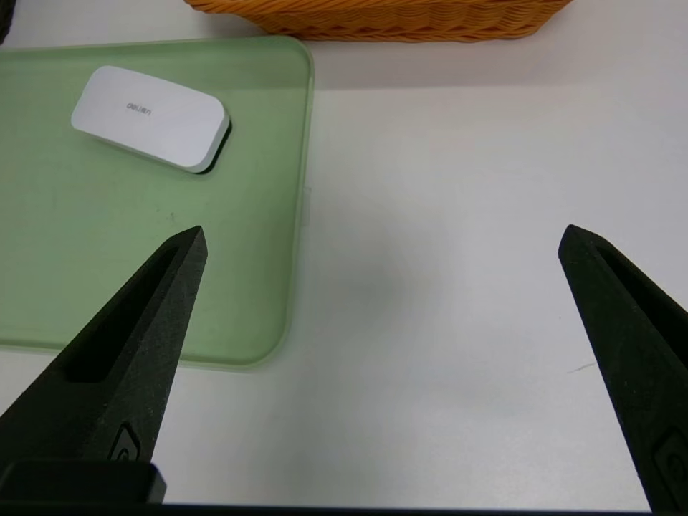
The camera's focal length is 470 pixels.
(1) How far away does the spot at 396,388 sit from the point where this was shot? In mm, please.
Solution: Around 315 millimeters
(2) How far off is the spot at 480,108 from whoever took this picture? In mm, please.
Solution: Around 354 millimeters
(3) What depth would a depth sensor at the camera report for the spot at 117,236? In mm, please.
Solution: Around 374 millimeters
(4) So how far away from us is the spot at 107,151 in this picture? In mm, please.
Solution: Around 395 millimeters
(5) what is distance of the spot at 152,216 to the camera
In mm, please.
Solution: Around 373 millimeters
